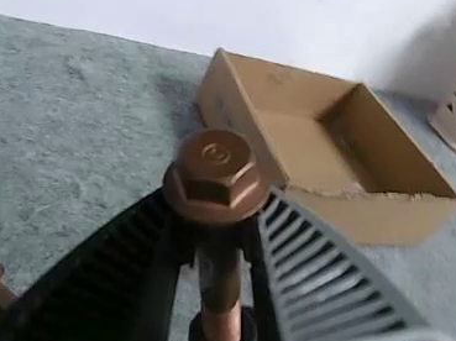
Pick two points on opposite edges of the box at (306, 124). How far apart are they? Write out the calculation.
Actual size ≈ 21.6 cm
Edge pixels: (214, 55), (439, 224)
Apparent size = sqrt((439 - 214)^2 + (224 - 55)^2) = 281 px
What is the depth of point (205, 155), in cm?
11.7
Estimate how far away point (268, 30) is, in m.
0.583
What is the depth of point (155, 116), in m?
0.417
